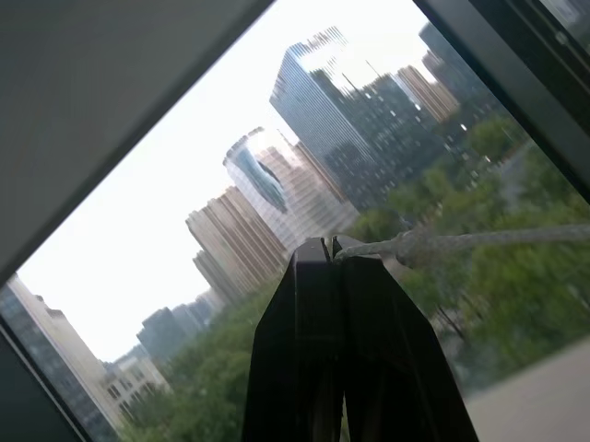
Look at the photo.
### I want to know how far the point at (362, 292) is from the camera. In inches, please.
2.7in

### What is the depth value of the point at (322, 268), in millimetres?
77mm

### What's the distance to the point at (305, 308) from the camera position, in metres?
0.067m

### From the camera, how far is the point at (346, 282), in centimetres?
7.3cm

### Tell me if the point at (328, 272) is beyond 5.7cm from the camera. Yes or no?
yes

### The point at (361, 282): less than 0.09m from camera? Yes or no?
yes

